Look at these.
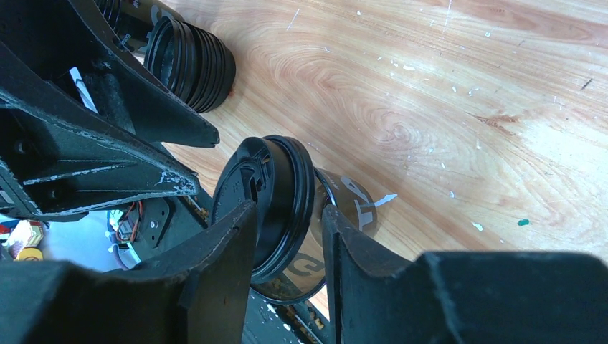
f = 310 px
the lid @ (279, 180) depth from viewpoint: 16 cm
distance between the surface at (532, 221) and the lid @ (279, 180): 16 cm
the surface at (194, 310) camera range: 7 cm
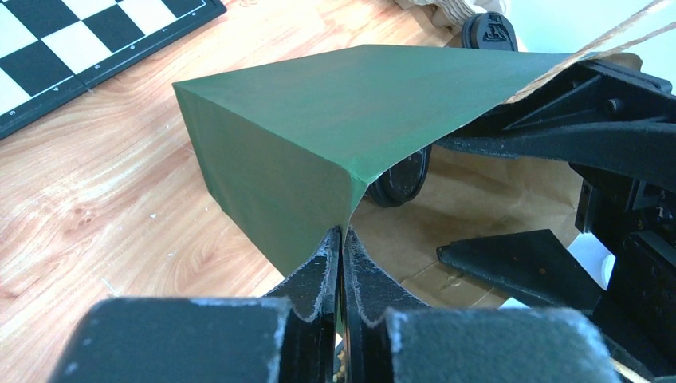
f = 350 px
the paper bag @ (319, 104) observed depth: 19 cm
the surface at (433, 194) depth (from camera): 29 cm
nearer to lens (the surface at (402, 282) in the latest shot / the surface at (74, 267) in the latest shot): The surface at (402, 282) in the latest shot
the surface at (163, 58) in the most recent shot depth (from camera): 35 cm
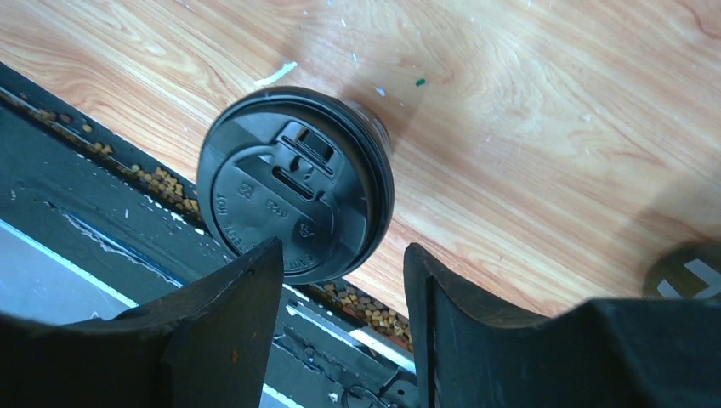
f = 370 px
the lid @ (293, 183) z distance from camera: 15 cm
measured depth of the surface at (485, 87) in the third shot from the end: 21 cm
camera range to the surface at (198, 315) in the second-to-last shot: 3 cm
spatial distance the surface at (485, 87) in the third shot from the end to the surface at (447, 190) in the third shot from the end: 7 cm
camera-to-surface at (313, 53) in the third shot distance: 23 cm
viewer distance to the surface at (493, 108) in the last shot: 22 cm
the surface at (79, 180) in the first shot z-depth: 16 cm
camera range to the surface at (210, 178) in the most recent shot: 16 cm
